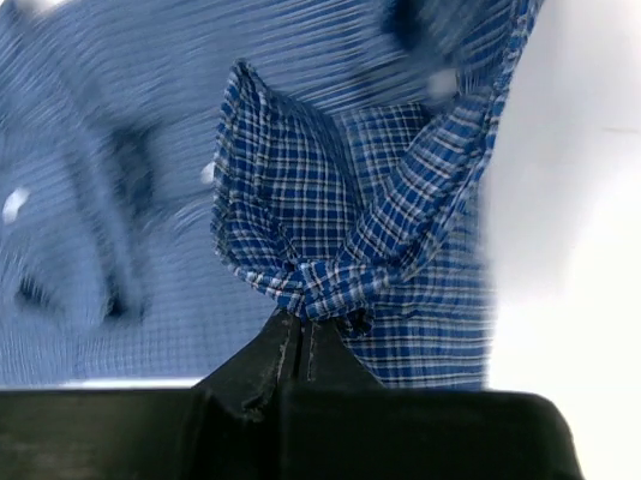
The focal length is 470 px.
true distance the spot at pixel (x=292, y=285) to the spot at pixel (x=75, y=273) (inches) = 13
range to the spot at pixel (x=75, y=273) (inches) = 15
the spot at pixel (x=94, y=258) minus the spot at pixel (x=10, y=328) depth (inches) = -2
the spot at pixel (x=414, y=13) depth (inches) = 10
